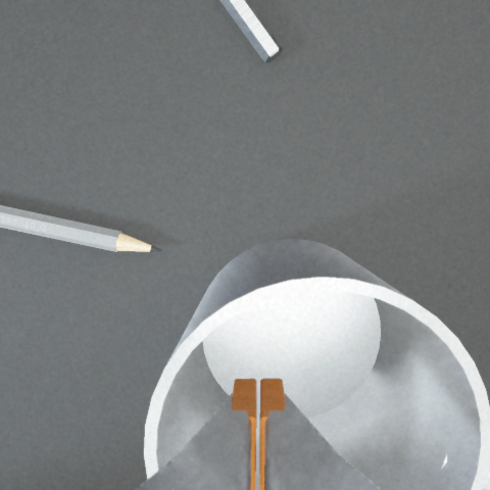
Would the gripper still be short of the mug after advancing 100 millimeters in the direction it points? Reply YES or NO.
NO
Would the gripper still be short of the pencil after advancing 100 millimeters in the direction it points? Reply YES or NO.
NO
Would the gripper still be short of the spot at <325, 175> after advancing 30 millimeters in the direction it points? Reply YES or NO.
YES
Would the gripper still be short of the driver bit after advancing 20 millimeters in the direction it points? Reply YES or NO.
YES
Would the gripper still be short of the spot at <50, 200> after advancing 30 millimeters in the direction it points? Reply YES or NO.
YES
Would the gripper still be short of the spot at <479, 219> after advancing 50 millimeters in the direction it points? Reply YES or NO.
YES
Compute the lateral displacement of the mug from the center of the fingertips. (in mm) Digits only. Count right as positive.
+37
